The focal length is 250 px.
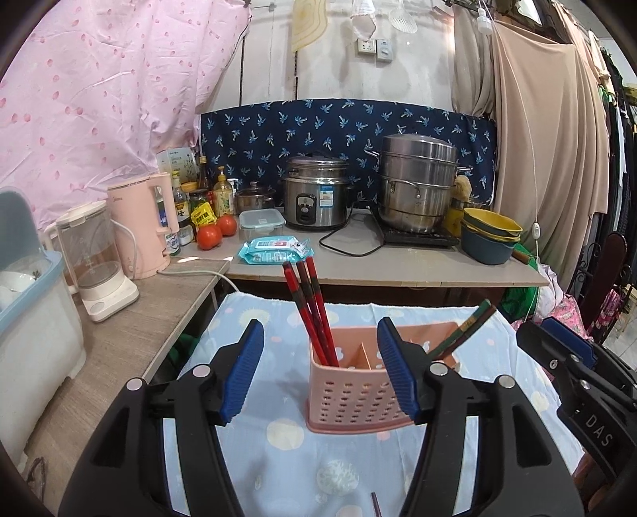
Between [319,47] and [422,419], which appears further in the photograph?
[319,47]

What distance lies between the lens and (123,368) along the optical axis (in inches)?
10.46

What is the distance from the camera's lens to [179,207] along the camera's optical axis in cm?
78.7

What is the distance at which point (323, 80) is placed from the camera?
960 millimetres

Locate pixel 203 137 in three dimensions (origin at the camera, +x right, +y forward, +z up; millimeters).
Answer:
(-573, 1011, 596)

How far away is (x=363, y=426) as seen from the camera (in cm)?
26.3

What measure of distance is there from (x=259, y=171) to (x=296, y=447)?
111.6 cm

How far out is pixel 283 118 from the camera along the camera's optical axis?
3.145 feet

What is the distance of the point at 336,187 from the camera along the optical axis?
831 mm

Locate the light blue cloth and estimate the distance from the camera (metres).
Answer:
(278, 457), 0.228 metres

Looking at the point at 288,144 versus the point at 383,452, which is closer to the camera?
the point at 383,452

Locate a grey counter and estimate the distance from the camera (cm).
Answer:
(398, 266), 66.6 cm

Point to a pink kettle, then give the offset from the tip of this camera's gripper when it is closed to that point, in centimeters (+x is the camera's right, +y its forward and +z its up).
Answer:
[141,226], offset (-42.3, 33.9, 10.9)

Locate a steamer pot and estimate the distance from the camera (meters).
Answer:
(418, 186), 0.698 meters

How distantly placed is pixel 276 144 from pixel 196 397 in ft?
3.69

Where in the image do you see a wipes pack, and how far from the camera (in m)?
(275,250), 0.651 m

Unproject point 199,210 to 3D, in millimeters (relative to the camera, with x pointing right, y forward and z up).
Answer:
(-462, 855, 185)

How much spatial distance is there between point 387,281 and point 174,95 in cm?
104.2

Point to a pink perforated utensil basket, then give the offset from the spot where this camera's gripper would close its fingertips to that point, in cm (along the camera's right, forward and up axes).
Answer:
(354, 393), offset (3.7, 9.6, -10.7)

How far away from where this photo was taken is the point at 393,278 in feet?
1.99

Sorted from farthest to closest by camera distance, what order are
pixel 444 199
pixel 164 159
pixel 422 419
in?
1. pixel 164 159
2. pixel 444 199
3. pixel 422 419

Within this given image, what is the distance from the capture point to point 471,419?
25.9 cm

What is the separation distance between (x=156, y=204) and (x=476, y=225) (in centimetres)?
93.7
